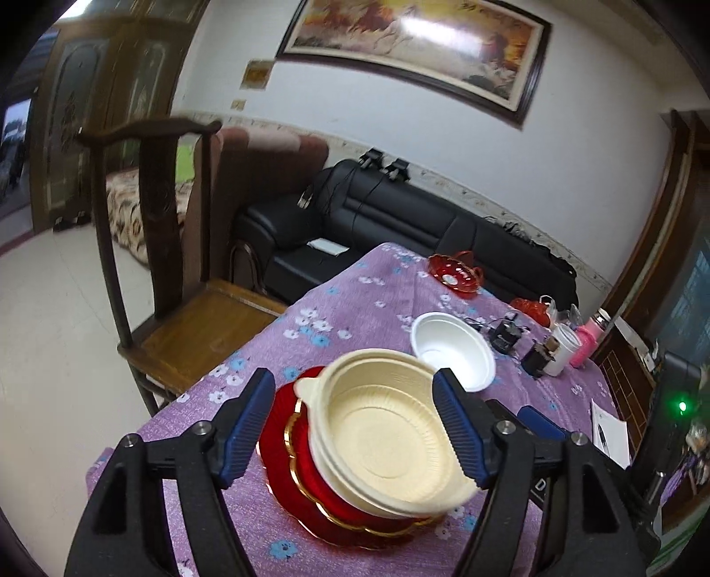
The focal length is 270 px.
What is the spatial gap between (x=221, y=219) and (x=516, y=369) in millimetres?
1351

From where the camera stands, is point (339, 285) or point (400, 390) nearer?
point (400, 390)

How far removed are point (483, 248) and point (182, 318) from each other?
1.521 m

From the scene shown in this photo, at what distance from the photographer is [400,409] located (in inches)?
9.42

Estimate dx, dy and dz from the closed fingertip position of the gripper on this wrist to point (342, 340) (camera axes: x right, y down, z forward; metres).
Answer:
(-0.017, 0.026, 0.266)

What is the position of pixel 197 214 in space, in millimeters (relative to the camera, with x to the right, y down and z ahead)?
(-759, -412, 1120)

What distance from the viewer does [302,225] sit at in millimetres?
1439

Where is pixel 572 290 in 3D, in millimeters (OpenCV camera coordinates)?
(1425, -54, 1361)

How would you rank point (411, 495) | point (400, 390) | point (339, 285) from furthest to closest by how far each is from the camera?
point (339, 285), point (400, 390), point (411, 495)

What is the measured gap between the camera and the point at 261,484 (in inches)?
7.79

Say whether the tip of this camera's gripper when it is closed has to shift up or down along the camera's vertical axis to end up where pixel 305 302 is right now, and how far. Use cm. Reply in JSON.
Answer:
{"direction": "up", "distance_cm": 3.0}

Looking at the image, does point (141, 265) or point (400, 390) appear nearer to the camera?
point (400, 390)

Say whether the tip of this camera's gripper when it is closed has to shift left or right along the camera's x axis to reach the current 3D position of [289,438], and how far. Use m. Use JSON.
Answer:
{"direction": "left", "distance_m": 0.051}

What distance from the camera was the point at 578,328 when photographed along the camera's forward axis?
0.589 m

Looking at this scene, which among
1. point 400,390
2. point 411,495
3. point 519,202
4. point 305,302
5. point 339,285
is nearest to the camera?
point 411,495

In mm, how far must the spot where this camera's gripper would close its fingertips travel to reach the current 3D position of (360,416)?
113

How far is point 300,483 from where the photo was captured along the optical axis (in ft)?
0.528

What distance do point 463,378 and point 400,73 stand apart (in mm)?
1896

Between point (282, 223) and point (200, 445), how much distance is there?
135.2 centimetres

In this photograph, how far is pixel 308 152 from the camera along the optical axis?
1502mm

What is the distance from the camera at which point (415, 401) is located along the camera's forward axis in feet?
0.790

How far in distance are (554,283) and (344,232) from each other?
1372 mm

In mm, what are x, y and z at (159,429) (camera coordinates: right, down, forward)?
(-192, 128, 195)

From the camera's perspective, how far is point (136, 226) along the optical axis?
1321 millimetres

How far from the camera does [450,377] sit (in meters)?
0.104

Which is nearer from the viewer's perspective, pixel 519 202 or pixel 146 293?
pixel 146 293

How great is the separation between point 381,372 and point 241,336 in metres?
0.567
